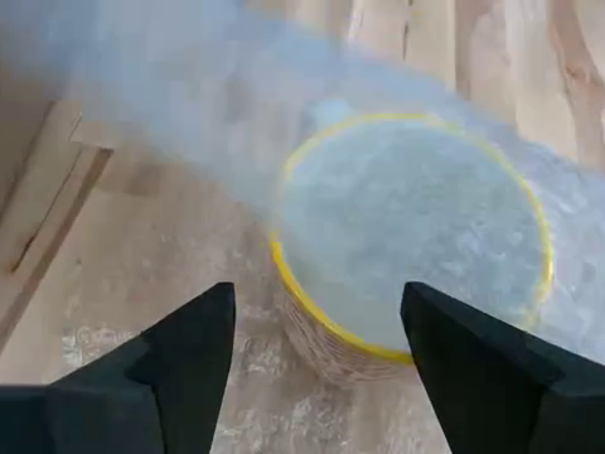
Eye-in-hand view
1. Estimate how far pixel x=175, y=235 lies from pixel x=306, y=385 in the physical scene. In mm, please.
109
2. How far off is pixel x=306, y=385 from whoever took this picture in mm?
194
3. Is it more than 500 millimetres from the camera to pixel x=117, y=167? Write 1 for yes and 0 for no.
0
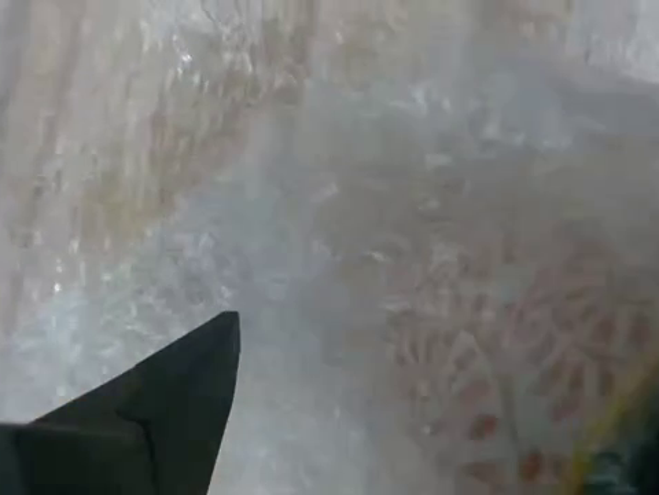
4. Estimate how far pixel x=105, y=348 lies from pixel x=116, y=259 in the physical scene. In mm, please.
30
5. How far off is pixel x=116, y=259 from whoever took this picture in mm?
136
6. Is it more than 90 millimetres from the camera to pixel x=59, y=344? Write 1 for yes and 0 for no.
1
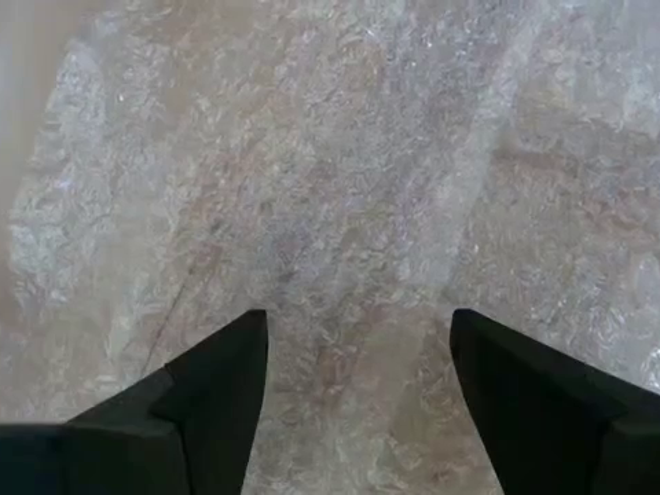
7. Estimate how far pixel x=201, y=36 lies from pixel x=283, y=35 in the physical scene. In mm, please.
29
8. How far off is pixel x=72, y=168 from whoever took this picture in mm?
151
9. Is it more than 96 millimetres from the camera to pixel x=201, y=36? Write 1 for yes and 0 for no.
1
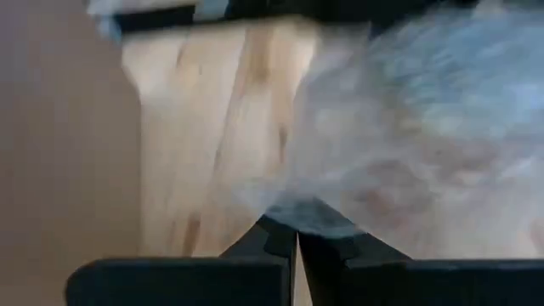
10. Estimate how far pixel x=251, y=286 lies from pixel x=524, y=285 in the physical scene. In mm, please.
35
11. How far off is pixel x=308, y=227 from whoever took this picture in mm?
78
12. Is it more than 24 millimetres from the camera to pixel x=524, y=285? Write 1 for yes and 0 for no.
1
